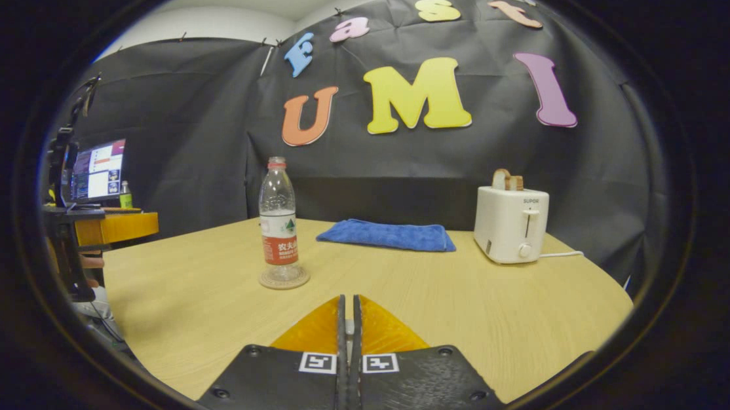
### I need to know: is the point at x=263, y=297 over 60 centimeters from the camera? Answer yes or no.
no

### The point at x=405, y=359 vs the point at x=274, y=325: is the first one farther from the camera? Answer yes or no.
no

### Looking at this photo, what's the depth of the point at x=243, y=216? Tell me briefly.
Estimated at 102.7 centimeters.

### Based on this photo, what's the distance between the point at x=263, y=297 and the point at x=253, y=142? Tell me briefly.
~102.1 centimeters

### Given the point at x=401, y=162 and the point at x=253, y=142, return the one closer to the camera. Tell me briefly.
The point at x=401, y=162, it seems.

